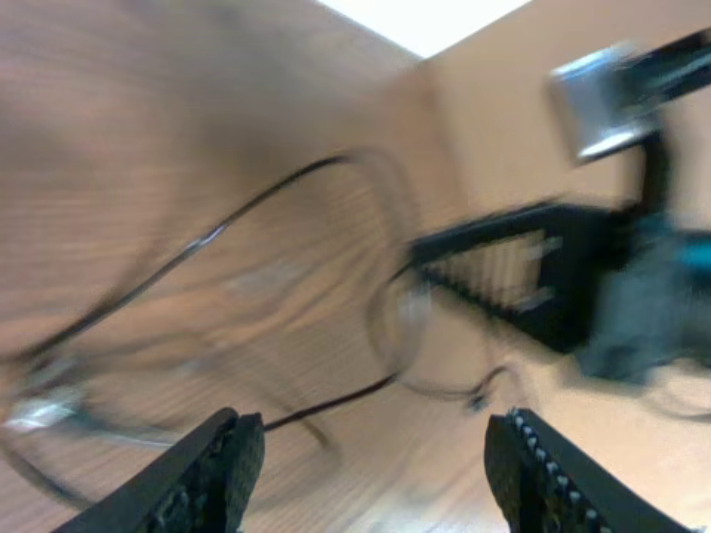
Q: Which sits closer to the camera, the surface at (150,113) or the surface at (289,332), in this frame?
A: surface at (150,113)
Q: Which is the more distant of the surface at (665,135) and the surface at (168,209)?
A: surface at (168,209)
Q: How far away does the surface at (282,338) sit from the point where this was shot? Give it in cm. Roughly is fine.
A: 38
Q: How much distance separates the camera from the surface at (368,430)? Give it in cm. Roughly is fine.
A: 43
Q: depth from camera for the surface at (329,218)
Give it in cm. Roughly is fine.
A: 47
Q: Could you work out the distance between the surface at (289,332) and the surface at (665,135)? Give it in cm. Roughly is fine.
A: 29
